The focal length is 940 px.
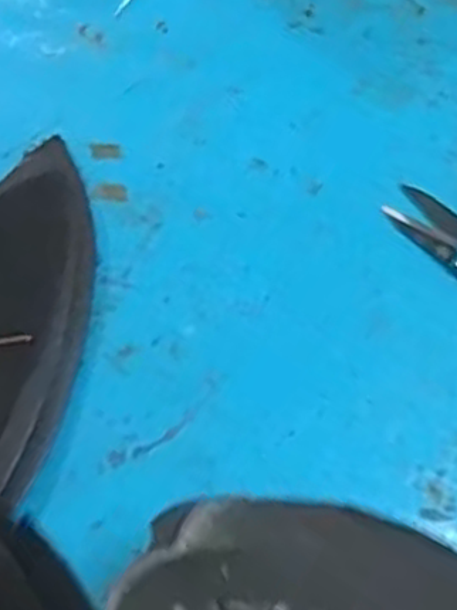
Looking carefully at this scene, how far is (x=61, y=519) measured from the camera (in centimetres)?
35.2

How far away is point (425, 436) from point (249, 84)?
17.4 cm

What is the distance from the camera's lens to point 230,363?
0.37 metres

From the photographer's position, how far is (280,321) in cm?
38.0

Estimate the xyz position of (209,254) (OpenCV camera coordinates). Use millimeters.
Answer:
(-8, -21, 392)

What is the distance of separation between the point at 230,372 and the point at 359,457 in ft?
0.19

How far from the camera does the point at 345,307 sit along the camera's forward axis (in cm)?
38.1

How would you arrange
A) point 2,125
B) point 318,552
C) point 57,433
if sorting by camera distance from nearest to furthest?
point 318,552 → point 57,433 → point 2,125

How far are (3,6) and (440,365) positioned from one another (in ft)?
0.88

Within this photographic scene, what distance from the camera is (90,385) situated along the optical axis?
0.37 m

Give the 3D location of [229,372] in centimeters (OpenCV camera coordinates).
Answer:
(0.0, 2.6, 37.3)

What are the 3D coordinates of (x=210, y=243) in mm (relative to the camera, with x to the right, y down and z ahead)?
(-7, -26, 394)

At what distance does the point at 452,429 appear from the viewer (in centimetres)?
36.3

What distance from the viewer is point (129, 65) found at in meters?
0.43

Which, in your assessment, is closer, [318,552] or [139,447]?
[318,552]

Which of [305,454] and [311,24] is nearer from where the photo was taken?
[305,454]

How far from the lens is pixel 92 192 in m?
0.40

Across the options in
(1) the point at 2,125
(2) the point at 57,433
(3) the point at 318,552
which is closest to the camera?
(3) the point at 318,552

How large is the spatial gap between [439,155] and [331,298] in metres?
0.09

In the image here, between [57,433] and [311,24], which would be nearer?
[57,433]

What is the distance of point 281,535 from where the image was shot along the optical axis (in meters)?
0.25

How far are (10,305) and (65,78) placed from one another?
0.12 metres

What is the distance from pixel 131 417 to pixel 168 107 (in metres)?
0.14
